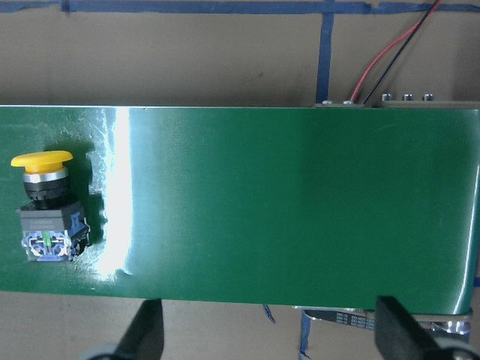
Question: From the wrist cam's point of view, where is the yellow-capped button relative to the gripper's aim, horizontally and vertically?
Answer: Left: 15.1 centimeters, then up: 6.1 centimeters

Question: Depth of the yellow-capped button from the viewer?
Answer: Approximately 24.8 centimeters

